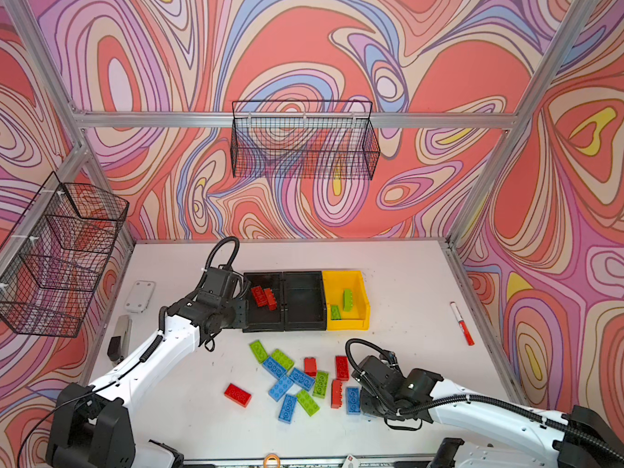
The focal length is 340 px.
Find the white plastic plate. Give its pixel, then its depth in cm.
(141, 293), 107.3 cm
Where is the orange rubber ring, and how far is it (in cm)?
(271, 456), 77.1 cm
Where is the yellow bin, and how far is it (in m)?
(335, 283), 1.078 m
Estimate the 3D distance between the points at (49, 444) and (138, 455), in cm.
13.5
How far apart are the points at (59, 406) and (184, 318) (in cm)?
21.2
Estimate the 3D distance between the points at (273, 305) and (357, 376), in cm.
41.6
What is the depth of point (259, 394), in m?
0.876
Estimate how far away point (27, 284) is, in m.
0.722
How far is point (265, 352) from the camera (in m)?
0.947
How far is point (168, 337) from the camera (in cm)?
53.6
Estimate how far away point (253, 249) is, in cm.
127.3
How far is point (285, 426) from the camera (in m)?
0.828
